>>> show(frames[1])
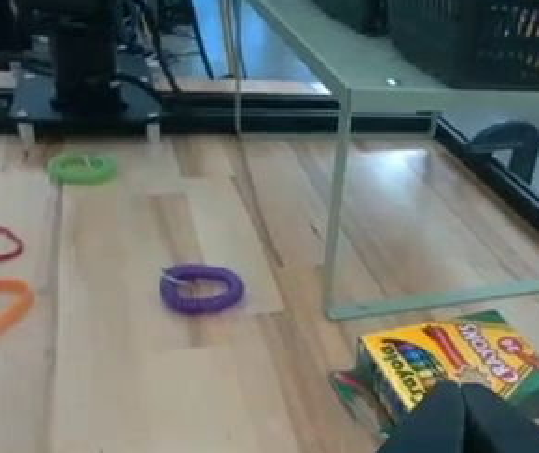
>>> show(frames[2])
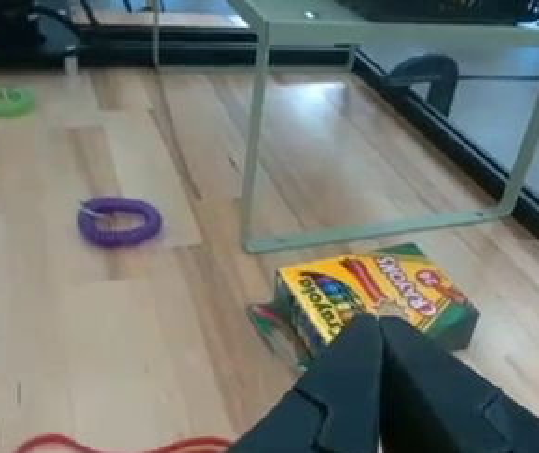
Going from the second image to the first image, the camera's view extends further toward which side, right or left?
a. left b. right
a
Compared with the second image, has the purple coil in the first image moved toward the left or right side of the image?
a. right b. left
a
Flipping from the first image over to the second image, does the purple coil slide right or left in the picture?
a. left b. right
a
